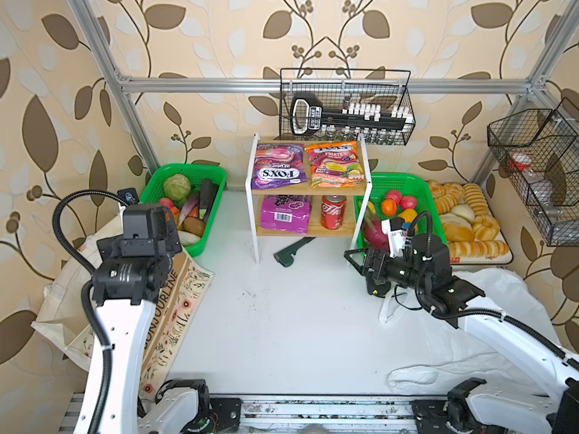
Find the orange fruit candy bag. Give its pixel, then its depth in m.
(331, 167), 0.770 m
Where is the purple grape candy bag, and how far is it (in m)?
(287, 213), 0.855 m
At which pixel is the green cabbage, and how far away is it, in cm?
(177, 187), 112.2 cm
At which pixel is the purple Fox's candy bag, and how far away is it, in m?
(271, 168), 0.778 m
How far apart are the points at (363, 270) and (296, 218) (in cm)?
24.5
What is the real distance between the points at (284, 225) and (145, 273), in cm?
46.2
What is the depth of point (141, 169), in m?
1.126
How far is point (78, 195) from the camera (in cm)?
53.1
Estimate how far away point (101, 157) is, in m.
0.892
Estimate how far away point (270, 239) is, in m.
1.077
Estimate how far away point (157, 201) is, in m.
1.129
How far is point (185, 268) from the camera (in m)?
0.911
